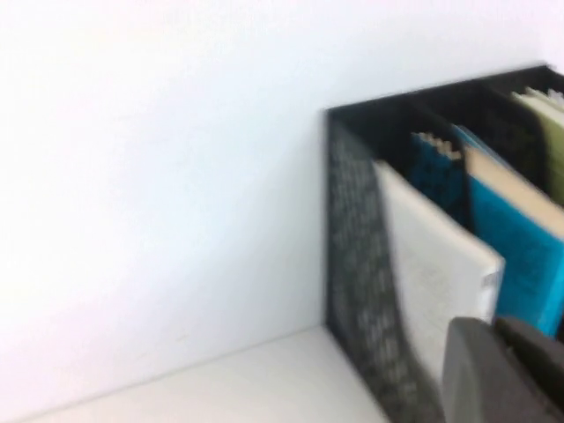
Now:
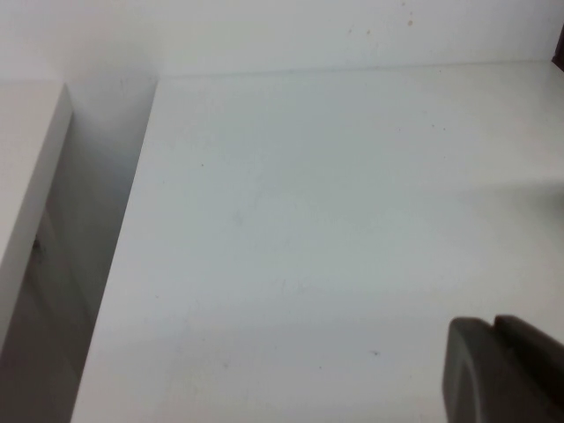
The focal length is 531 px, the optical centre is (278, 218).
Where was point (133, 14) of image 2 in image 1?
out of view
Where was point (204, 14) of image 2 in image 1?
out of view
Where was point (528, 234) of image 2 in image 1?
out of view
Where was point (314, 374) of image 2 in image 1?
out of view
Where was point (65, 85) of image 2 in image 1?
out of view
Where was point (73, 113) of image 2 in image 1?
out of view
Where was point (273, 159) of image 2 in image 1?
out of view
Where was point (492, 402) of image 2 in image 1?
on the gripper
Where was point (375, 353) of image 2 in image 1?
out of view
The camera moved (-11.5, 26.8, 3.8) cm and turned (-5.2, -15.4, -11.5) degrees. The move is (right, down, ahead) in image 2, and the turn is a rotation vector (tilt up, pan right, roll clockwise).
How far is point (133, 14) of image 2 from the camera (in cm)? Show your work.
Same point in image 1: out of view, so can't triangulate
Depth by eye: about 49.2 cm
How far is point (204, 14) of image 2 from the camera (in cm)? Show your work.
Same point in image 1: out of view, so can't triangulate
Depth by eye: about 49.9 cm
